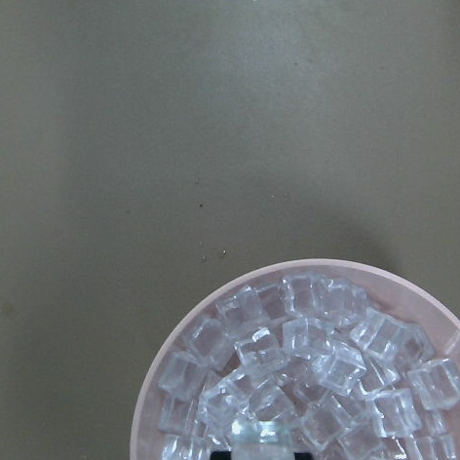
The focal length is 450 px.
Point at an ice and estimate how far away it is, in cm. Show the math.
Position in the image: (394, 415)
Edge pixels: (387, 391), (400, 436)
Size in the image = √((400 − 387)² + (436 − 391)²) = 47 px
Real size ≈ 2.8 cm
Distance = focal length × real size / size in the image = 450 × 2.8 / 47 = 26.8 cm
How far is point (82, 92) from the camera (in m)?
0.343
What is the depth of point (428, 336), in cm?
26.5
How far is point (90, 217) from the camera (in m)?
0.338
